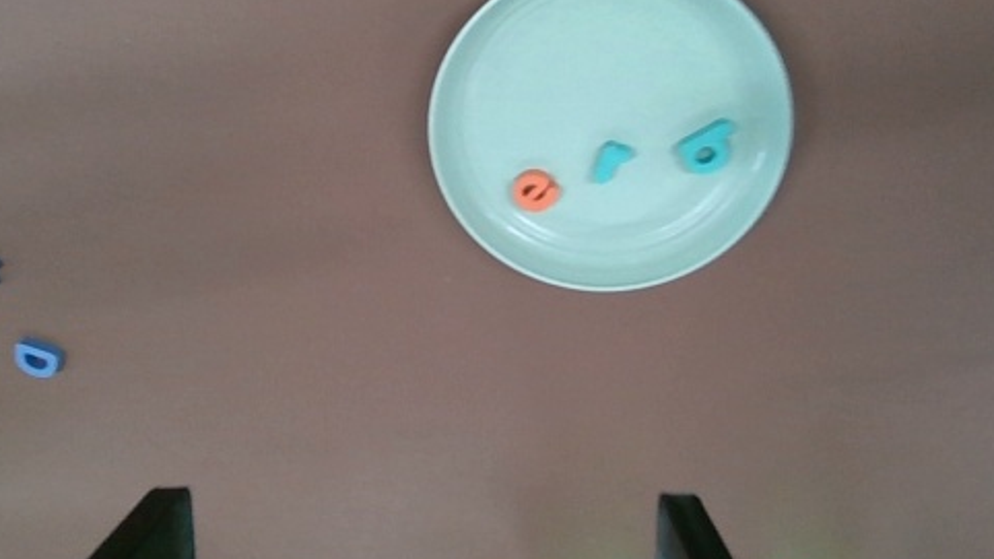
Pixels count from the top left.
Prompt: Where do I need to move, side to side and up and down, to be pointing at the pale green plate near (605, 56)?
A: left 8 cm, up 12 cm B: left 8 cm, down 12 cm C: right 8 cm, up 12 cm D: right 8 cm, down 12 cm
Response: C

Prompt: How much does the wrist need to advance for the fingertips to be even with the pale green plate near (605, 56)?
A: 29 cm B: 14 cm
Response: A

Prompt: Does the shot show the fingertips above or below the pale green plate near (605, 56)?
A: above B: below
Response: B

